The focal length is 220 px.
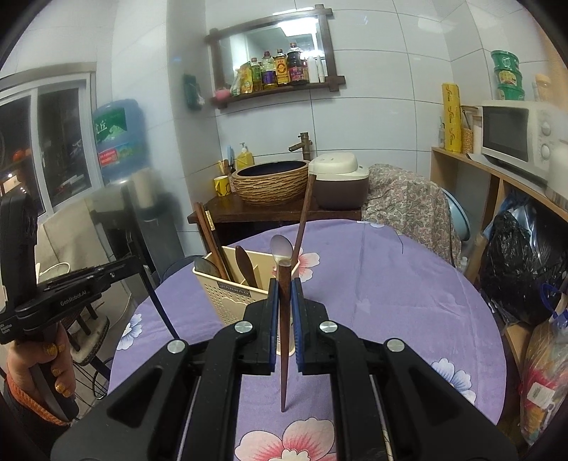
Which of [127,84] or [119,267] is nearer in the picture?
[119,267]

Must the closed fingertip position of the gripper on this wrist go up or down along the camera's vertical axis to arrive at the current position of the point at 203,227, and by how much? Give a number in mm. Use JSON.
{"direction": "up", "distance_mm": 39}

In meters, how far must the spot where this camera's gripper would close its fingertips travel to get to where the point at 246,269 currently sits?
0.122

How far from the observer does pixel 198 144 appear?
41.77 inches

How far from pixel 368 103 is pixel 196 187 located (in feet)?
3.393

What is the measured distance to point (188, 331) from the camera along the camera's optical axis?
36.5cm

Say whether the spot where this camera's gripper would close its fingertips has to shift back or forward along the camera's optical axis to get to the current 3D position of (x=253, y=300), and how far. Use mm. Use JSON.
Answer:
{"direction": "forward", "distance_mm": 128}

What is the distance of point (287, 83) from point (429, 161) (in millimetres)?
918

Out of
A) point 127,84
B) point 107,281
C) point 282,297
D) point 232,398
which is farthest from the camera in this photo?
point 127,84

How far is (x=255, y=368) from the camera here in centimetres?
6.3

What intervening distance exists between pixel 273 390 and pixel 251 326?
10.45 inches

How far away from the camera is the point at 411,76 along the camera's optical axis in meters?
0.830

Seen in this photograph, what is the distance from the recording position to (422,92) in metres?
0.855

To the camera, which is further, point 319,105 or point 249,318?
point 319,105

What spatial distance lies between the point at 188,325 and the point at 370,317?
352 mm

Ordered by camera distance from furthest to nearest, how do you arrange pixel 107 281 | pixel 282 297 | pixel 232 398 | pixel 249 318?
pixel 107 281, pixel 282 297, pixel 249 318, pixel 232 398

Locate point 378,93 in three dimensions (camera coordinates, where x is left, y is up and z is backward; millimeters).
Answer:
(-515, 738, -937)

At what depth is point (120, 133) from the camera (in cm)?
72.1

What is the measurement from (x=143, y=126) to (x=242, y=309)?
109.8cm

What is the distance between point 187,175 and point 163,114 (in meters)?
0.344

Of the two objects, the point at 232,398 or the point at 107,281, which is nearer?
the point at 232,398

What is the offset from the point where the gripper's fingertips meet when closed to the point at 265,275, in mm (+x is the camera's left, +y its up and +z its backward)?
(30, -33, -193)

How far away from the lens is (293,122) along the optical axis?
1.123 meters

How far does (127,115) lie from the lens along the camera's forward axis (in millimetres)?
719

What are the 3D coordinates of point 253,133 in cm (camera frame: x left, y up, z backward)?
(18.3, 56.6, -119.8)

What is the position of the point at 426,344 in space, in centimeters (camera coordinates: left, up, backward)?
(-23.4, -19.0, -26.4)

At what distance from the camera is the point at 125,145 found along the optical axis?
2.498ft
